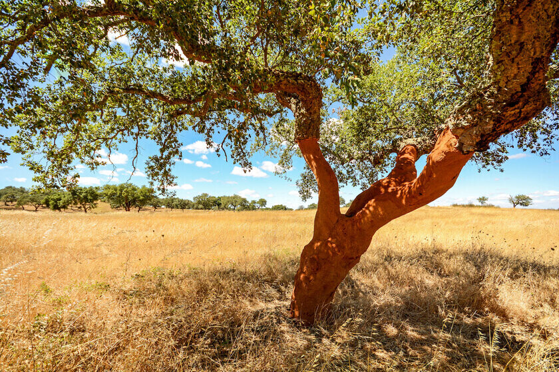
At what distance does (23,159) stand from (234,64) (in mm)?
6353

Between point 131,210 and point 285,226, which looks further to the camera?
point 131,210

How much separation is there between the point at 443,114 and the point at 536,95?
3.45 metres

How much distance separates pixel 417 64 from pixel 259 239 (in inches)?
386

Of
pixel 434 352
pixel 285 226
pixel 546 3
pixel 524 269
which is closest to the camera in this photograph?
pixel 546 3

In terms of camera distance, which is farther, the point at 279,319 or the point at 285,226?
the point at 285,226

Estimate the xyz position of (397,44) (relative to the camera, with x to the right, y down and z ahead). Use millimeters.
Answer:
(3153, -3765, 4863)

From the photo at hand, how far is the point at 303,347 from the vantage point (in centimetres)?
323

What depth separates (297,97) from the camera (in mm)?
4430

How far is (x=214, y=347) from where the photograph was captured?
3.26 meters

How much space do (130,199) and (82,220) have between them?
1553 inches

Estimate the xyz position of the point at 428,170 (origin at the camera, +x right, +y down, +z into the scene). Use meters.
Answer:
(2.48, -0.25, 3.02)

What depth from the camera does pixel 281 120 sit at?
6895 mm

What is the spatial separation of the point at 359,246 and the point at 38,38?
260 inches

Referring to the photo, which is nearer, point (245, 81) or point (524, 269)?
point (245, 81)

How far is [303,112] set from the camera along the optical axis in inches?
162

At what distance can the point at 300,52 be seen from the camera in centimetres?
459

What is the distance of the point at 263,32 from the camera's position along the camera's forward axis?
14.2 feet

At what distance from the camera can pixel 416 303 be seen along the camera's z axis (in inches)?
184

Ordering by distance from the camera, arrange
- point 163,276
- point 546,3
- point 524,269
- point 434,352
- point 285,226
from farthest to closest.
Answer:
point 285,226
point 524,269
point 163,276
point 434,352
point 546,3

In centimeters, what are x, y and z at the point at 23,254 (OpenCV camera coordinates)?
(-956, 256, 681)

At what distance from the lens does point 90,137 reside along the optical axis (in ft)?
18.8

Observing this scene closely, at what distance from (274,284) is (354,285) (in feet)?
7.77
